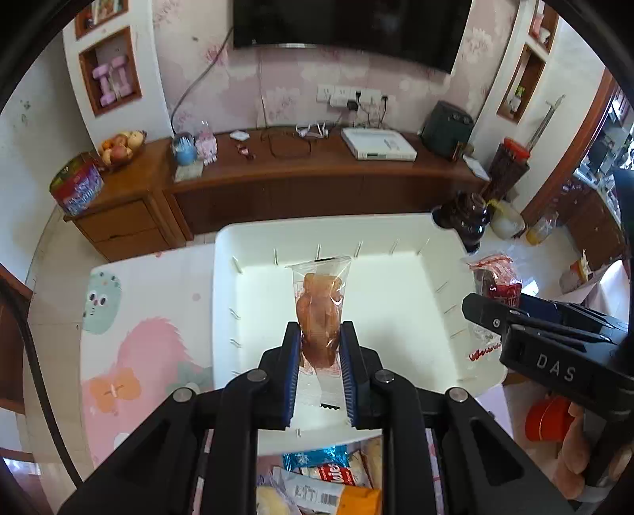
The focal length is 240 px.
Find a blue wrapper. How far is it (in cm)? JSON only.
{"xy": [331, 454], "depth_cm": 20.5}
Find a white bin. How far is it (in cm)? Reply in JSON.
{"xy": [410, 279], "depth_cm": 35.2}
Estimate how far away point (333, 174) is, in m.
0.97
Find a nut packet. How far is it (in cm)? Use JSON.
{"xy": [317, 281], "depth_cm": 11.6}
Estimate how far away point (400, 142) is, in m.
1.05
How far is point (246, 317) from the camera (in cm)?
30.1
